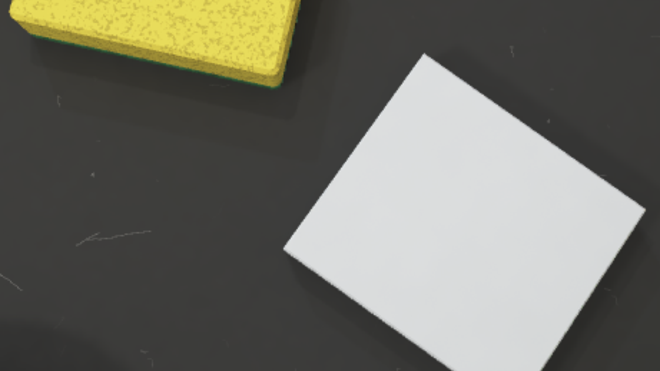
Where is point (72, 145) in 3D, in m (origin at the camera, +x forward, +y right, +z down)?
(0.471, -0.113, -0.018)

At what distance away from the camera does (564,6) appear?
18.85 inches

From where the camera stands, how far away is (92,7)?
0.443m

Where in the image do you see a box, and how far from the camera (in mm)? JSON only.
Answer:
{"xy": [466, 232], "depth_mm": 441}

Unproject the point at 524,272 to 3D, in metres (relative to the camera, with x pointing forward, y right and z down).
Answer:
(0.440, 0.082, 0.037)

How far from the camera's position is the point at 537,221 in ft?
1.450

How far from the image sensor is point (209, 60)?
44.2 cm

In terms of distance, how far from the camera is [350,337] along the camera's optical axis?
1.517 ft

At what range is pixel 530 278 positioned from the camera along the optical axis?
1.442 feet

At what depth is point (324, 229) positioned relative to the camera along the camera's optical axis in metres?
0.441

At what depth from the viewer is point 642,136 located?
47.2 centimetres
